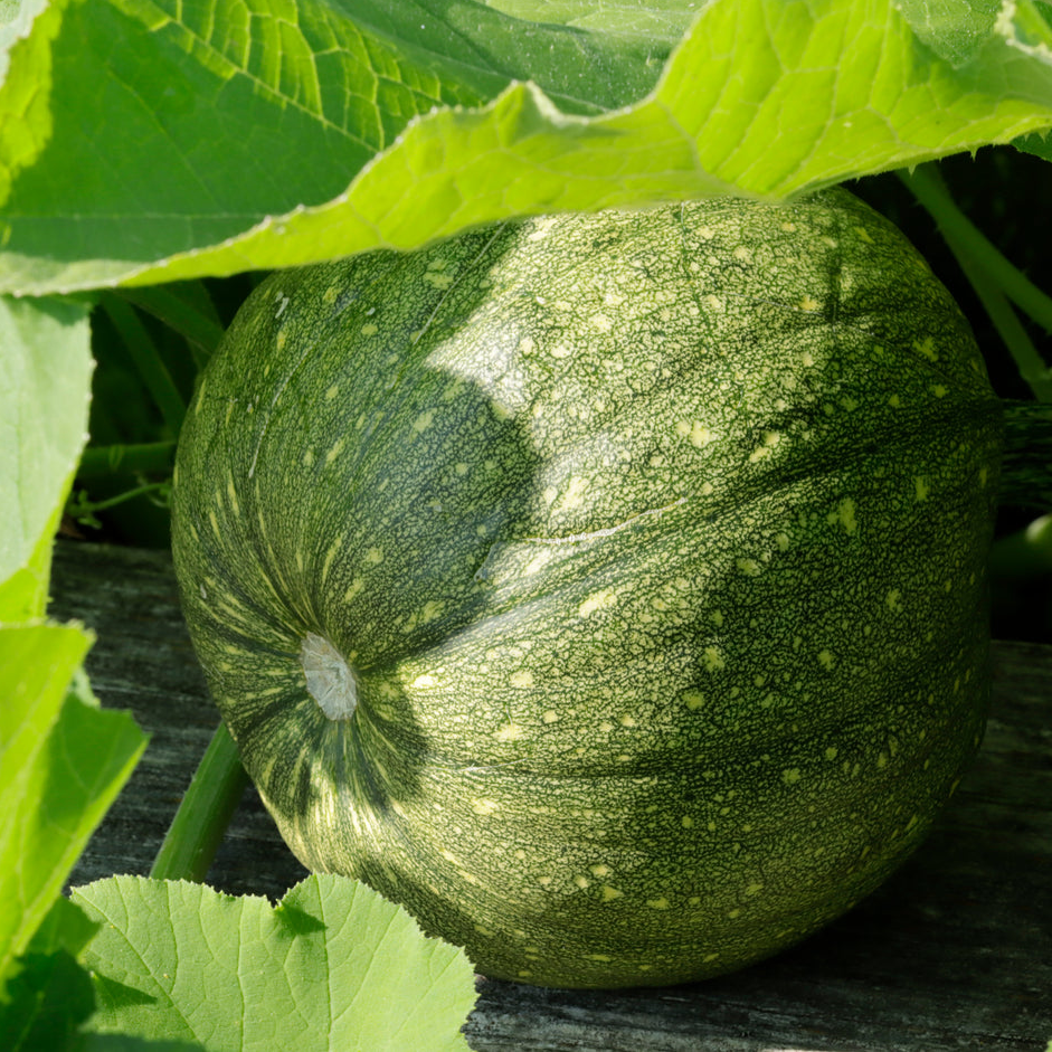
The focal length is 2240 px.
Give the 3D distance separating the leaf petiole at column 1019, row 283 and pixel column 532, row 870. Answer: 11.2in
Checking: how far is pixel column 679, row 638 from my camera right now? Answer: 22.1in
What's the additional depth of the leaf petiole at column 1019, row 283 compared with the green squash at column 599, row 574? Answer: 7.4in
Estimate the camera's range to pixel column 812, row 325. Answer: 22.8in
